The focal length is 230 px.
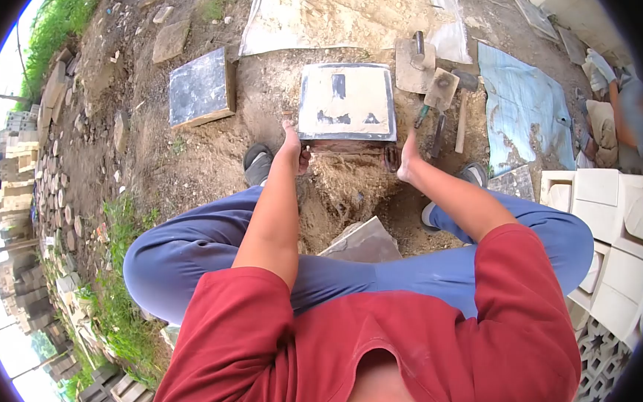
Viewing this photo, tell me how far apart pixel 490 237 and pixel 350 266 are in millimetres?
270

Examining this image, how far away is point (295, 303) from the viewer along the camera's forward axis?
0.334m

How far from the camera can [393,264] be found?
43.5 centimetres

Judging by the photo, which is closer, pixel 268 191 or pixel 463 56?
pixel 268 191

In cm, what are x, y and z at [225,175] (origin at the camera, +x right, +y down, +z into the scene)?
(-34.5, -9.5, 76.7)

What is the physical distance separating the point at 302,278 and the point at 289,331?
162 millimetres

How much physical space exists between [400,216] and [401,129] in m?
0.274

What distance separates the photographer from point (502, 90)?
59.0 cm

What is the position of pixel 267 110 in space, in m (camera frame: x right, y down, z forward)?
(-0.182, -0.309, 0.722)

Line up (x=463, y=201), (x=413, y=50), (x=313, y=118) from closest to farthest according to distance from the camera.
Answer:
(x=463, y=201) → (x=313, y=118) → (x=413, y=50)

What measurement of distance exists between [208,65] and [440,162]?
33.29 inches

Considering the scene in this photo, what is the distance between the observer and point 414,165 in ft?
1.619

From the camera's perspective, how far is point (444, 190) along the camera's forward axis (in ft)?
1.293

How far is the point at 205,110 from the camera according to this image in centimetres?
63.1

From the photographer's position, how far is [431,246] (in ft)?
2.256

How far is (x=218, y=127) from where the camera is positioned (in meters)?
0.737

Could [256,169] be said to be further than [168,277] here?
Yes

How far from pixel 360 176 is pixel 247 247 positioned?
18.21 inches

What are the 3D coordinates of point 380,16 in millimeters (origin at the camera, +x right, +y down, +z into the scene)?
(223, -686, 617)

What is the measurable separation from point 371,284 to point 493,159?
0.637 m

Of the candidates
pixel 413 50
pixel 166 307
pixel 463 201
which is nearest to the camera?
pixel 166 307

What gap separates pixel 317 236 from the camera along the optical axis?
73.5cm

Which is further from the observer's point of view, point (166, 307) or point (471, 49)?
point (471, 49)
